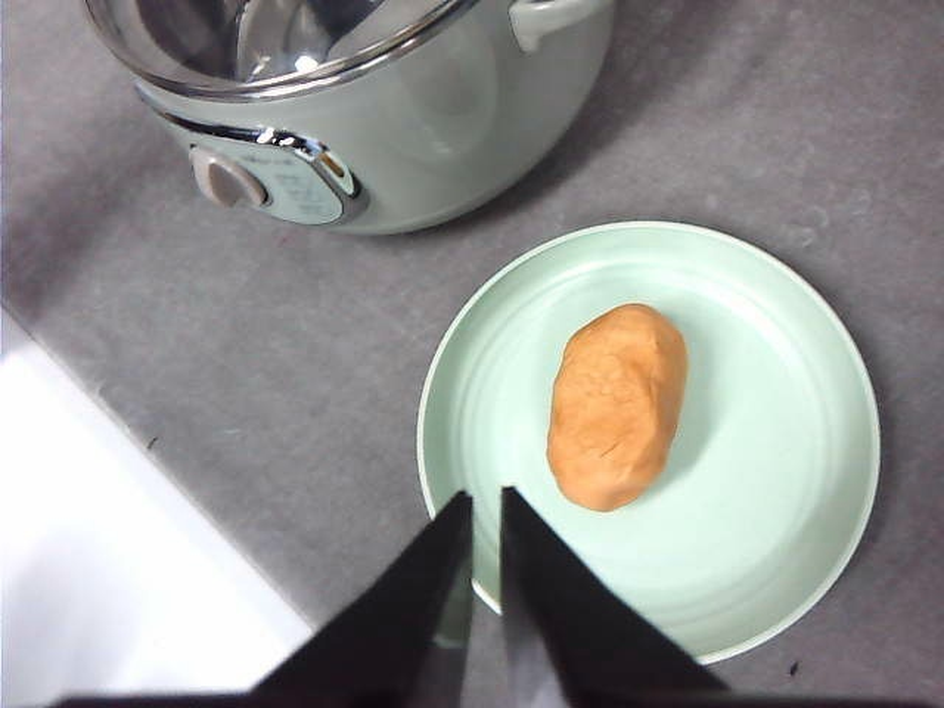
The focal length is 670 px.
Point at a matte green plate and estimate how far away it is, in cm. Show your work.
Pixel: (748, 524)
Edge pixels: (428, 376), (875, 487)
Span in the image = sqrt((875 - 428)^2 + (487 - 376)^2) = 461 px
Actual span: about 19.8 cm
Distance = focal length * actual span / span in the image = 670 * 19.8 / 461 = 28.8 cm
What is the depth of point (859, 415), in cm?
28.1
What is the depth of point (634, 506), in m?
0.310
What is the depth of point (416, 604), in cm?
8.4
